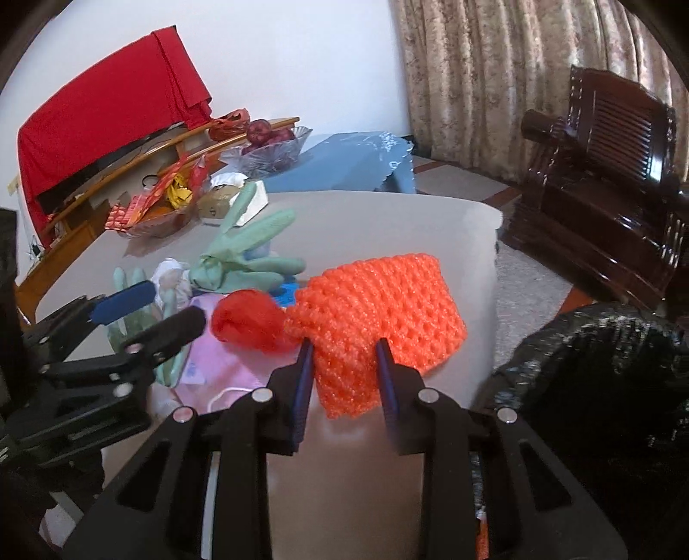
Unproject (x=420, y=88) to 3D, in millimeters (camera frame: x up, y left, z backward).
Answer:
(1676, -650, -1766)

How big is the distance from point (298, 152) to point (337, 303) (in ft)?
2.062

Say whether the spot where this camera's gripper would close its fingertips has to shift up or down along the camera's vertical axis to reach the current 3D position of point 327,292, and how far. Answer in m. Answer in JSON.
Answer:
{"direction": "up", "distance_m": 0.032}

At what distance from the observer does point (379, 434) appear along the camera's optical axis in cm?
15.7

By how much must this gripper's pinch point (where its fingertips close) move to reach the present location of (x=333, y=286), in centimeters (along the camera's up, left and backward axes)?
(3.4, 0.7, 0.2)

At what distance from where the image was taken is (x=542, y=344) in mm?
146

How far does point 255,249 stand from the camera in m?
0.262

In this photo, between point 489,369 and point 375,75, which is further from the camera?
point 375,75

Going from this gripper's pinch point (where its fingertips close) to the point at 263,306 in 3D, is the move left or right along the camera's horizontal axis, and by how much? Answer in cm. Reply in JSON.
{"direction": "left", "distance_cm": 5.8}

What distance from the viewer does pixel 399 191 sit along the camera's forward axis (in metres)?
0.974

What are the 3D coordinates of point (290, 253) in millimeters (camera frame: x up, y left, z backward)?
(38, 70, -333)

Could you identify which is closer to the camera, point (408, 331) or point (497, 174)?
point (408, 331)

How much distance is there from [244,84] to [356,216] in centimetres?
168.2

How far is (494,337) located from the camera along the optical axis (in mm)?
205

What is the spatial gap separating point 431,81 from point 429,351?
228.4 centimetres

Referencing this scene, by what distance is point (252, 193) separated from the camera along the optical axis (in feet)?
0.808

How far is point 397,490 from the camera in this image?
0.124 meters

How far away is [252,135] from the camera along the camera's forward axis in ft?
1.903

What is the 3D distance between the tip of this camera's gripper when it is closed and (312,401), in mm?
80

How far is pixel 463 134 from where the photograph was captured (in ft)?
5.541

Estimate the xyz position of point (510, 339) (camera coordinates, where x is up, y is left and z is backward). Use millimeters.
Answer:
(-181, -525, -713)

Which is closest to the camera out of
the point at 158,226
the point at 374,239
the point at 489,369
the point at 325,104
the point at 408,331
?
the point at 408,331

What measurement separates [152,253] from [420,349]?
541 mm

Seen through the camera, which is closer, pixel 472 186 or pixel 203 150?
pixel 203 150

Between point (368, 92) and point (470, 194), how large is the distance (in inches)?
49.58

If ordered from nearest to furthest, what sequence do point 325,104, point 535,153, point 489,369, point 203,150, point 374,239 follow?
point 489,369 → point 374,239 → point 535,153 → point 203,150 → point 325,104

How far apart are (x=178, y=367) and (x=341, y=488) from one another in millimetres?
154
